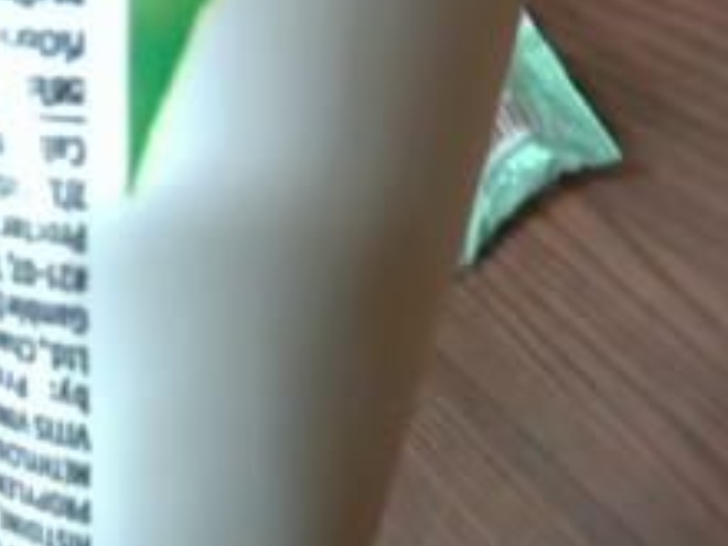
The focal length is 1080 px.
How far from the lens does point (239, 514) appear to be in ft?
0.205

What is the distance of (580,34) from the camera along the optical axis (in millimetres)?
374

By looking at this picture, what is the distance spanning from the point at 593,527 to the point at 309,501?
0.308 metres

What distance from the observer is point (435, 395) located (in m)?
0.381

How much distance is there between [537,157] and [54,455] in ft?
1.007

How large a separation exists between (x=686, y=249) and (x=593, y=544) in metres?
0.094

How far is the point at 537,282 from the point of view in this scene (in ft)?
1.221

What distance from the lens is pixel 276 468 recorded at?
63 millimetres

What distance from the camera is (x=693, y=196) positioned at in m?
0.356

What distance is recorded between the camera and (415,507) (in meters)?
0.381

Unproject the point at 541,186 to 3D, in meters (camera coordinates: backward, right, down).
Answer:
(-0.370, 0.057, -0.029)

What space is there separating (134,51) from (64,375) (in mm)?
18

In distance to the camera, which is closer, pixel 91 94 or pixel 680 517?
pixel 91 94

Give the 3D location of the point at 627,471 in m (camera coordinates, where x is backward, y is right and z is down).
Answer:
(-0.356, 0.077, 0.059)

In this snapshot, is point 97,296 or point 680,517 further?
point 680,517

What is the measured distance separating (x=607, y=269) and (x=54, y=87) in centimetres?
32.5

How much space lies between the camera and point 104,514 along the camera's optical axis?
0.199ft

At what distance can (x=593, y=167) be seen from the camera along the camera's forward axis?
367 mm

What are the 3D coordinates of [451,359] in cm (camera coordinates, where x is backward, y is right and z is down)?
(-38.1, 2.8, 2.8)
